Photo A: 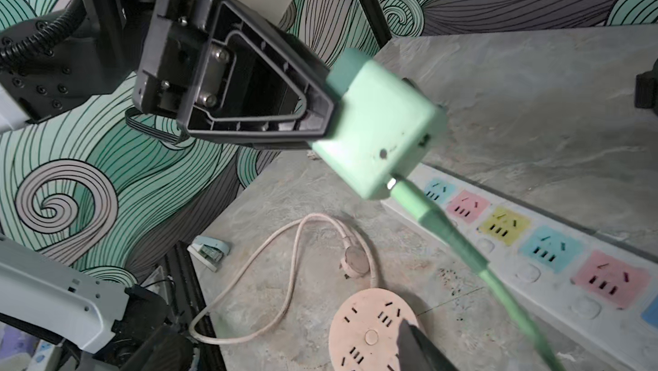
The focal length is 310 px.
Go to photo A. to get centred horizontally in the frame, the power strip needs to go left.
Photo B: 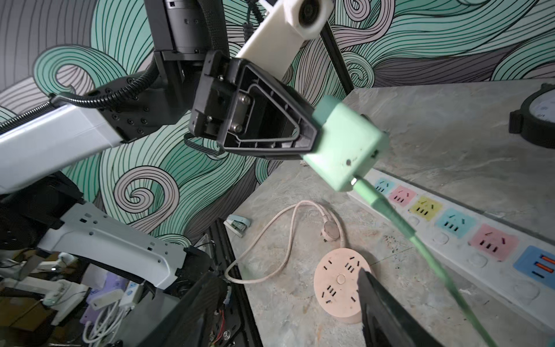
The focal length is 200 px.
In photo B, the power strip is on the right.
